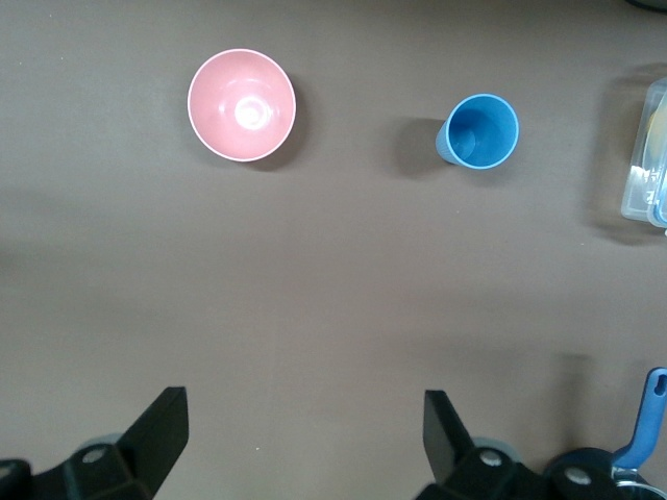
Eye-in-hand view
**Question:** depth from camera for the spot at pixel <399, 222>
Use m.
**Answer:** 0.575 m

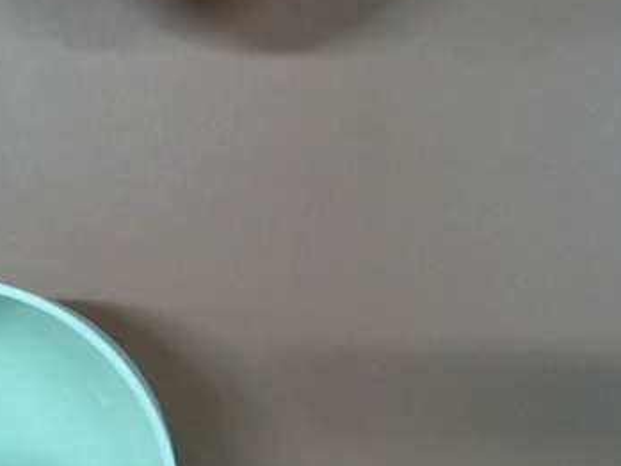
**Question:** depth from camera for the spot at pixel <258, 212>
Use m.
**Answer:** 0.246 m

